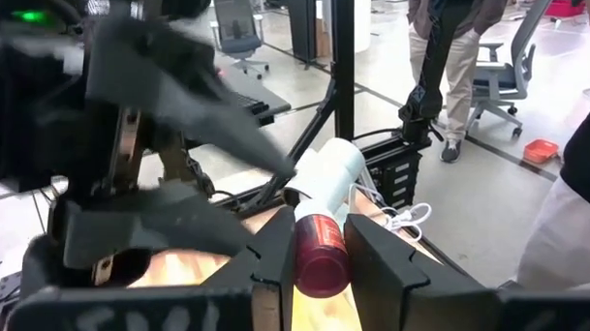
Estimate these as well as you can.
Which lies at the greater depth: pixel (199, 266) or the food coloring bottle at (320, 255)?
pixel (199, 266)
How far is pixel (100, 93) away from the white cap at (328, 173)? Measure in inches. Number only.
19.0
Tell me if the white cap at (328, 173) is nearer to the camera than 40 inches.
yes
In three-dimensional space, how far apart are pixel (528, 153) and the food coloring bottle at (320, 255)? Measure in inches. Number only.
102.2
Is the distance from the camera to pixel (528, 153) greater than the distance to pixel (576, 54)?
no
In this photo, does pixel (100, 93) lie less than 7 inches from the point the shot was taken from?
yes
Which one is farther, camera-wise: pixel (33, 271) or pixel (325, 56)?
pixel (325, 56)
If I'm looking through this camera, how far away is pixel (409, 160)? Measure in inches. Number only.
33.7
